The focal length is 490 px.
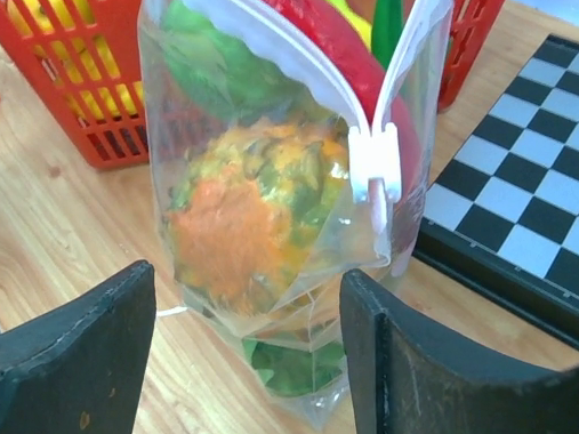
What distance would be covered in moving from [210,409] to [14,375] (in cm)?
30.0

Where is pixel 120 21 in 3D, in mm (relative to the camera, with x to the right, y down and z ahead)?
(-122, -141, 345)

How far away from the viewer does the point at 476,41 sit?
0.444 meters

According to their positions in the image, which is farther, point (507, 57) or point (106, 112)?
point (507, 57)

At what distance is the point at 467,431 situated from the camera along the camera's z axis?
0.190 feet

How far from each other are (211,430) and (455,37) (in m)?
0.379

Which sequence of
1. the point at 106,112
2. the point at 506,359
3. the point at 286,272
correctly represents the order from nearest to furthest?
the point at 506,359 < the point at 286,272 < the point at 106,112

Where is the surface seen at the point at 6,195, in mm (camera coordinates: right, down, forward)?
(-282, -21, 471)

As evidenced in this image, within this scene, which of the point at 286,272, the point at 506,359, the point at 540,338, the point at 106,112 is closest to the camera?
the point at 506,359

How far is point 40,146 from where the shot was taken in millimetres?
511

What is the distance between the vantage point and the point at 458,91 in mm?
546

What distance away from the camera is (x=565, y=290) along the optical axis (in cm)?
35.8

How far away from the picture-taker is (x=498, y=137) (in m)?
0.450

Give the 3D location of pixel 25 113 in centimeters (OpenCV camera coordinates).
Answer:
(-30.3, -11.8, 54.4)

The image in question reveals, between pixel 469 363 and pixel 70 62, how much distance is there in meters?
0.383

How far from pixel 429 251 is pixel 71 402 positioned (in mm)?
352

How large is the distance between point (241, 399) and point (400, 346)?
11.43 inches

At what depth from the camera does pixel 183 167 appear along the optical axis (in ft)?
0.684

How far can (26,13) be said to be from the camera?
0.322m

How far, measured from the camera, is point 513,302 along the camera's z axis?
383 mm

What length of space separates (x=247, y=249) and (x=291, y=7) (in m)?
0.092

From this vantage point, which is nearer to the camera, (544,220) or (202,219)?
(202,219)

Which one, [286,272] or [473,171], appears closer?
[286,272]
